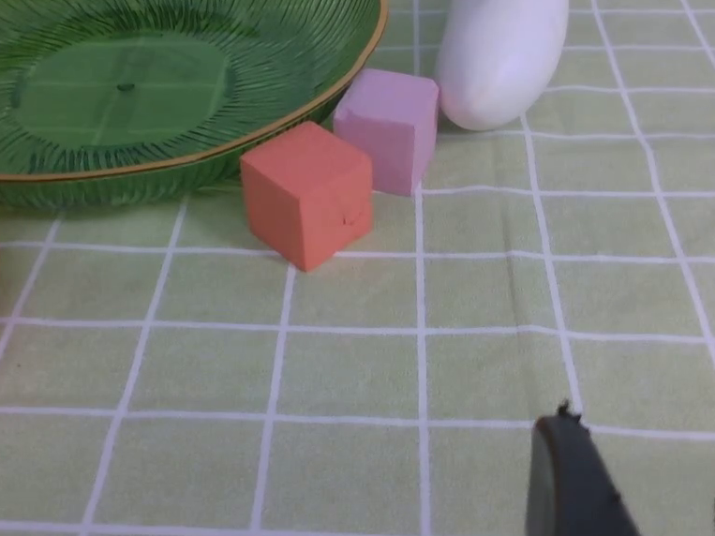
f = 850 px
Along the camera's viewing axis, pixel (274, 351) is 11.2 in out.
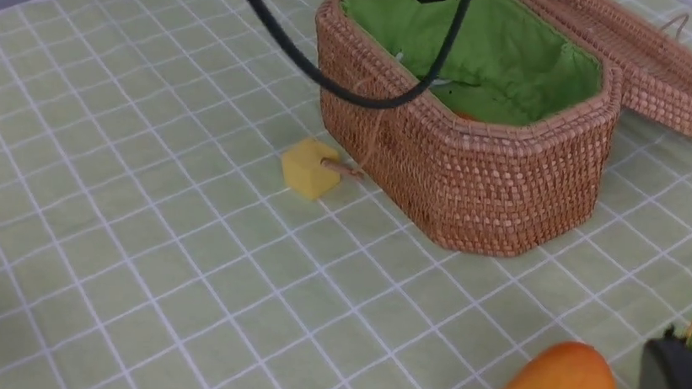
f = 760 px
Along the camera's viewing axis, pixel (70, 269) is 24.4 in out.
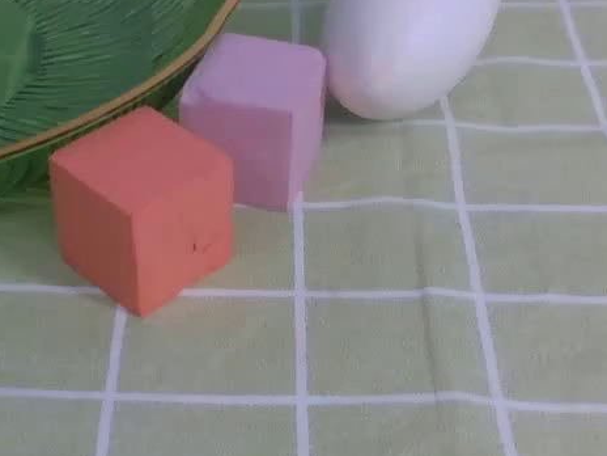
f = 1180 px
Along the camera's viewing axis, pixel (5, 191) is 12.8 in out.
